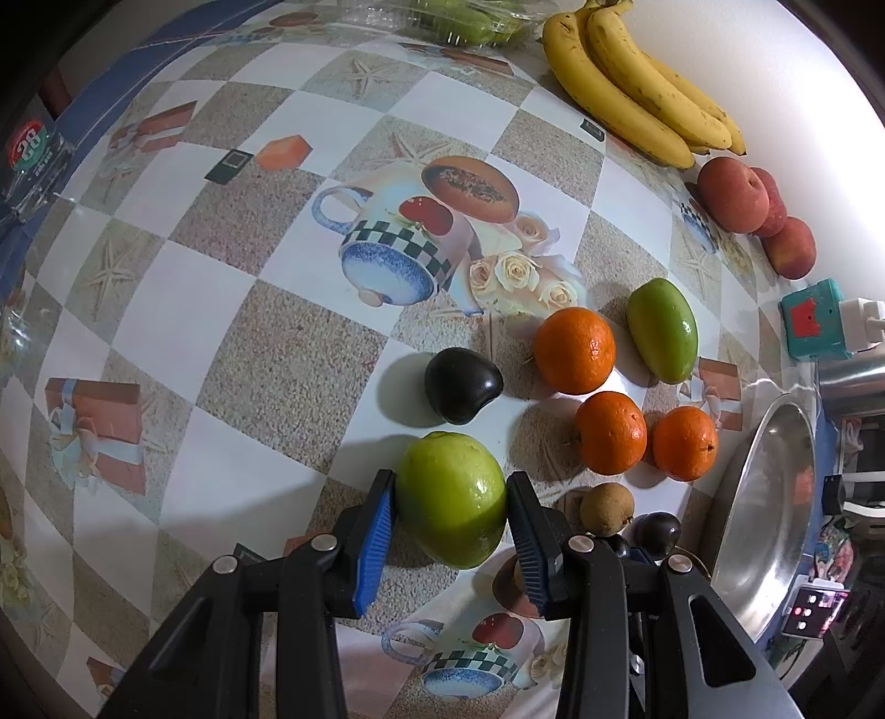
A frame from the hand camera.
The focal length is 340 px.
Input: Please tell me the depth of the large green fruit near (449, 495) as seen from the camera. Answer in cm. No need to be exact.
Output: 10 centimeters
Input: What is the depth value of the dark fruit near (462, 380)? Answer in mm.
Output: 119 millimeters
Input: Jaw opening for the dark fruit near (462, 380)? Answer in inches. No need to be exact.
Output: 1 inch
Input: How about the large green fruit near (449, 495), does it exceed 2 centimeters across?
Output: yes
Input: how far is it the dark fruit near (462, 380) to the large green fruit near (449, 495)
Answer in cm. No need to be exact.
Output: 4 centimeters
